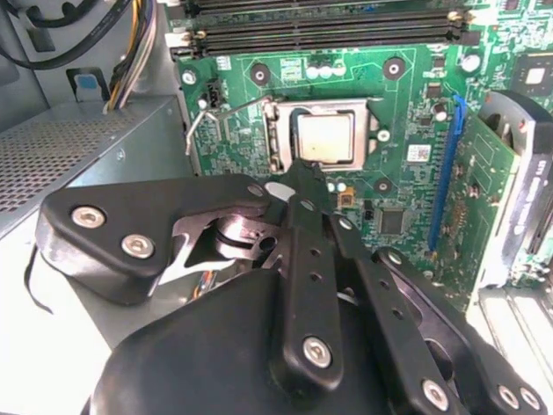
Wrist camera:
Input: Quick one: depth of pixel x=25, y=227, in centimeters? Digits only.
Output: 11.7
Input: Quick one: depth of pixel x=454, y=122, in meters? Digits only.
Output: 0.192
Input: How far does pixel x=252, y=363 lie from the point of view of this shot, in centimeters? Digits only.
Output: 6.5
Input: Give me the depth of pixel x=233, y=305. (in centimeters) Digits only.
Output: 7.5
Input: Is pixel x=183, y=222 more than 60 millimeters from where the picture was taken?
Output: Yes.
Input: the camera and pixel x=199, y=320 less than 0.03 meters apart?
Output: No.
